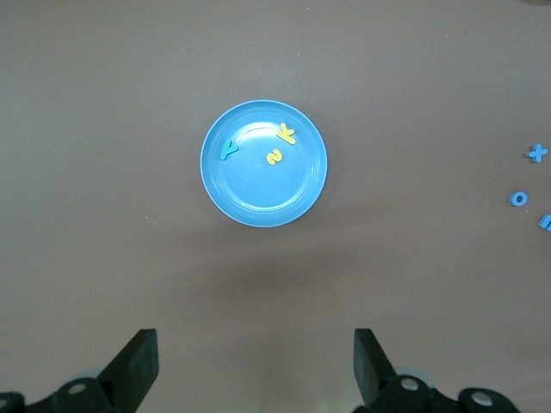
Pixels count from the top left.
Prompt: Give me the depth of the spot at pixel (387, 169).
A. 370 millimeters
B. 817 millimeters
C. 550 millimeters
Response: C.

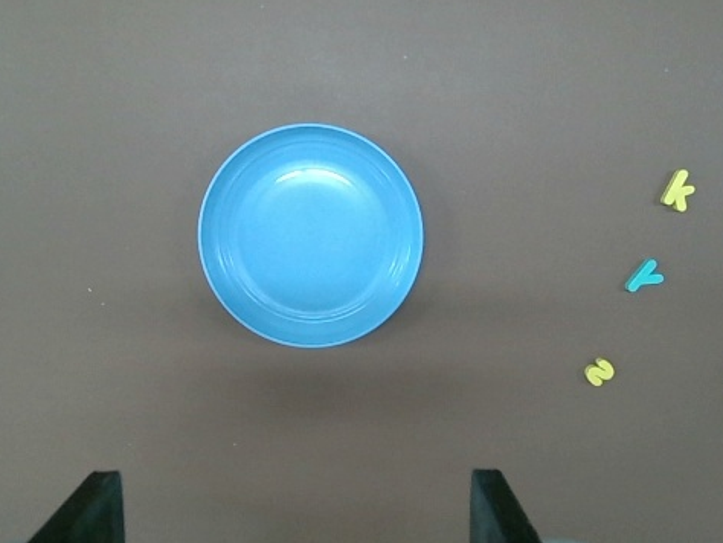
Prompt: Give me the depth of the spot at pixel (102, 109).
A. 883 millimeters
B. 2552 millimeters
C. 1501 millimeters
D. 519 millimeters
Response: D.

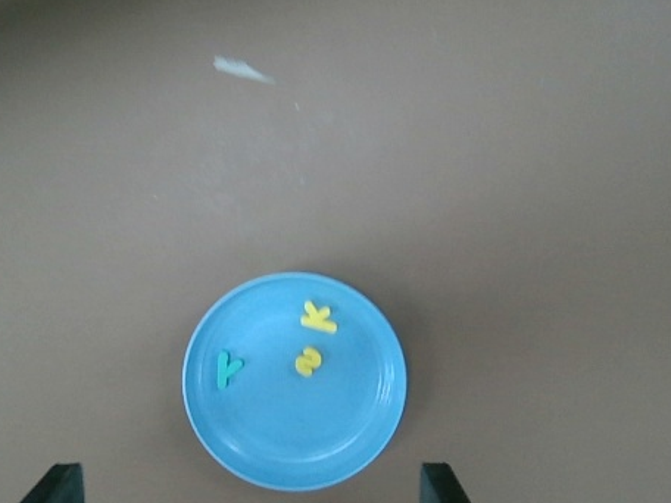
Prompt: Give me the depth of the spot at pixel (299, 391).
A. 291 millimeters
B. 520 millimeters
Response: B.

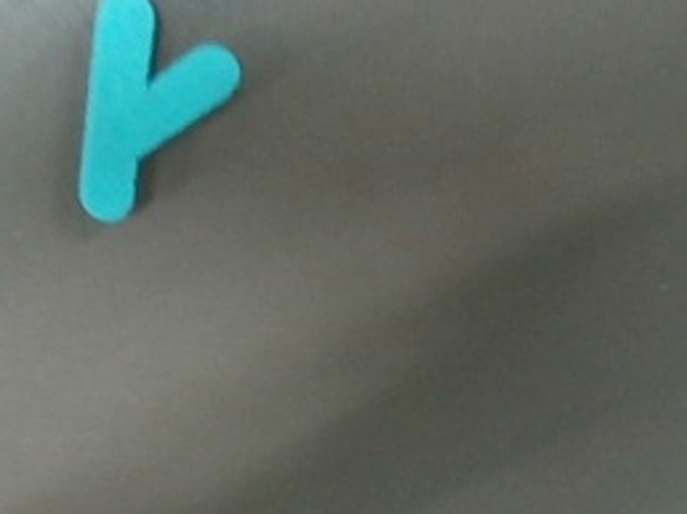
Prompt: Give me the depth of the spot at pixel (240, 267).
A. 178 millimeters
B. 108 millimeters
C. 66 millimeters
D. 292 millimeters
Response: A.

